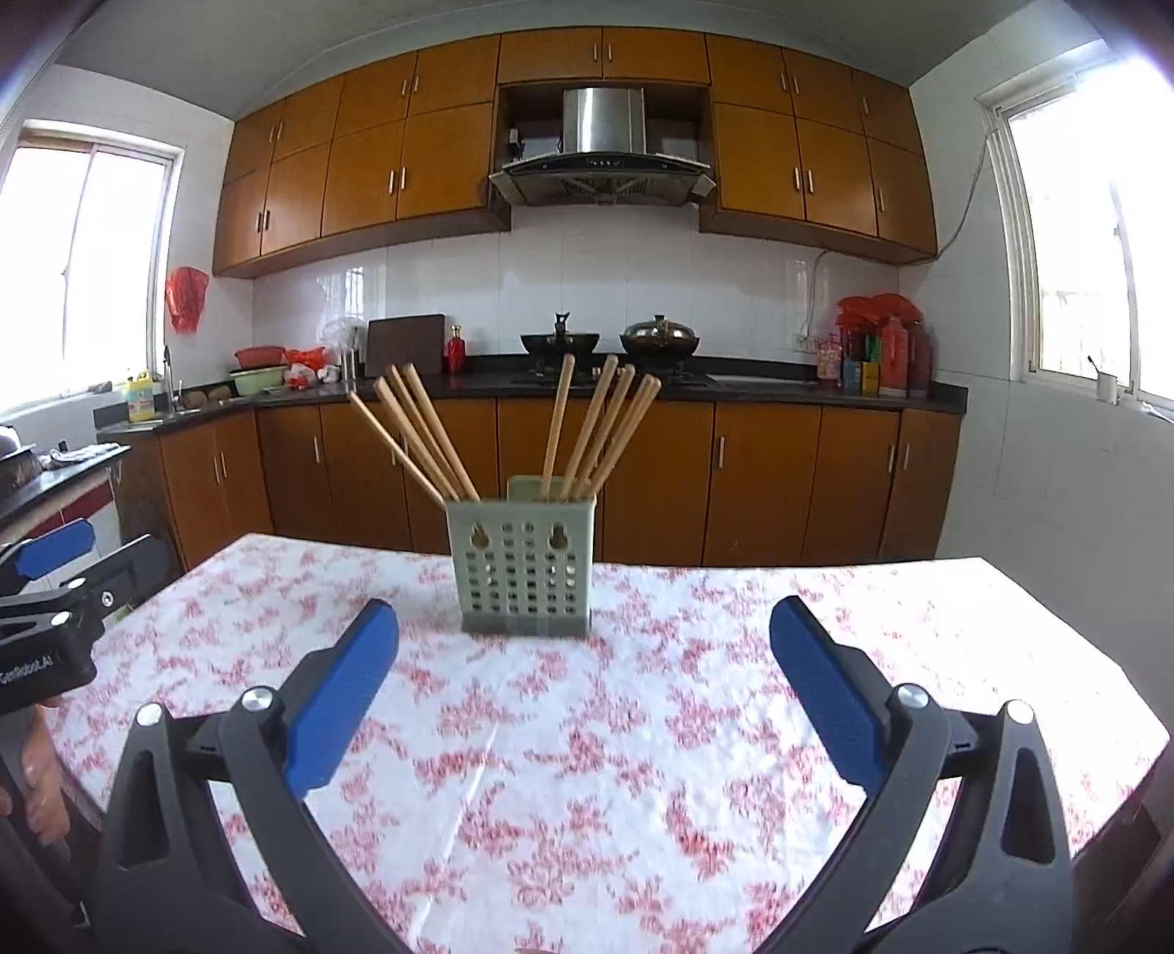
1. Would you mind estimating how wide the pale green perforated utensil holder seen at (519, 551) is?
~12.5 cm
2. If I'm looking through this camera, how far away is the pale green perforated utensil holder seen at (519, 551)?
~38.7 cm
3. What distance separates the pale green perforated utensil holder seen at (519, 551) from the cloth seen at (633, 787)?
~21.7 cm
